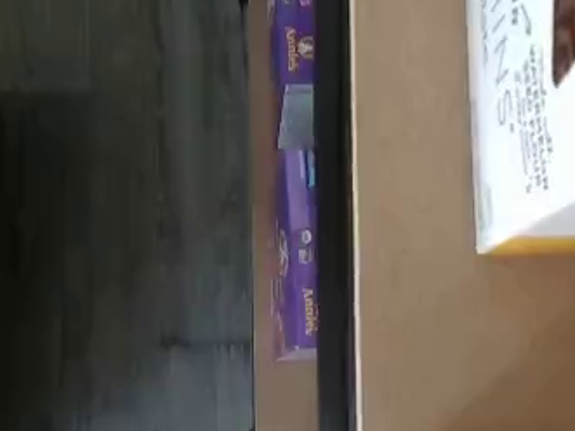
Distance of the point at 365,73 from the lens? 25.8 cm
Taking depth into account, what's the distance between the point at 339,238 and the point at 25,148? 75.8 cm
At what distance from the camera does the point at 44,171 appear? 98.8 cm
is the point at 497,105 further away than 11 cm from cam yep
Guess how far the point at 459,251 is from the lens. 25.1 cm
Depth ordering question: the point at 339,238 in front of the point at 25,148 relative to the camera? yep
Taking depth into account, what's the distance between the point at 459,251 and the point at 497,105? 4.1 cm
